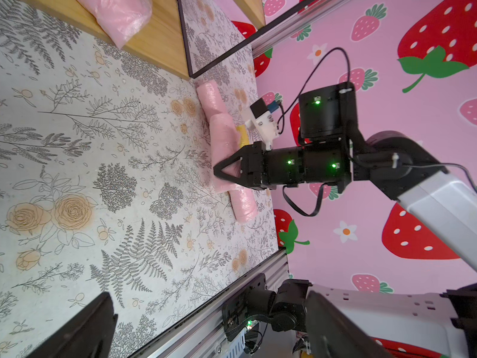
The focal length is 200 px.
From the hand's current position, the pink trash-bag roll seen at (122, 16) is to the left.
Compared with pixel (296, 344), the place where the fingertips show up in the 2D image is higher.
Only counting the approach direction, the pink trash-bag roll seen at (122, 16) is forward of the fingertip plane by 10.1 in.
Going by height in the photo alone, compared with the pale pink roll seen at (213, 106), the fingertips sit lower.
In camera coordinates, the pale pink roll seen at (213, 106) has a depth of 16.7 in.
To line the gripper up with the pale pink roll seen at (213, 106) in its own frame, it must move 1.5 in up.
